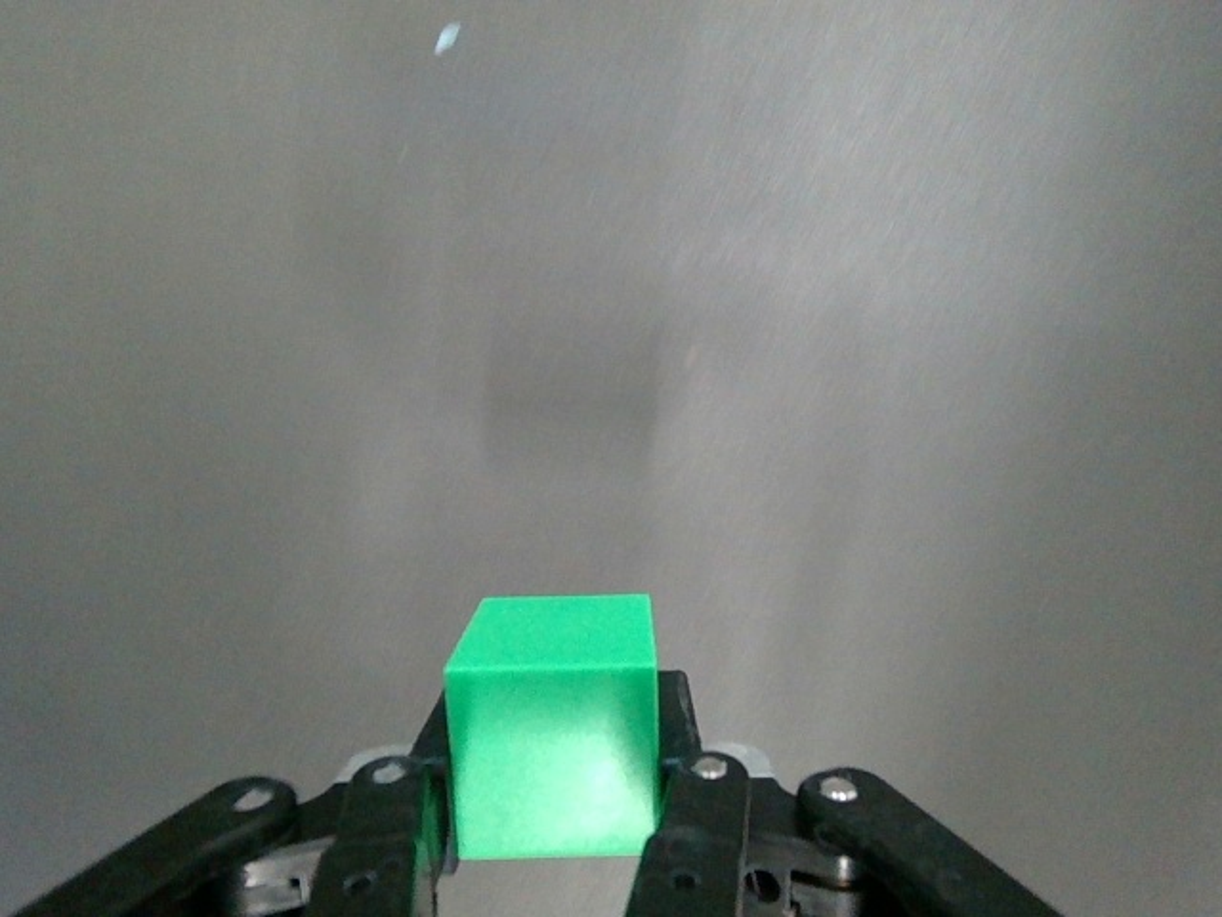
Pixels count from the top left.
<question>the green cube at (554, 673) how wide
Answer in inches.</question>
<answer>Roughly 1.4 inches.</answer>
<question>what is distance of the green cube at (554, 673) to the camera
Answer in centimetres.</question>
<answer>Looks like 12.4 centimetres.</answer>
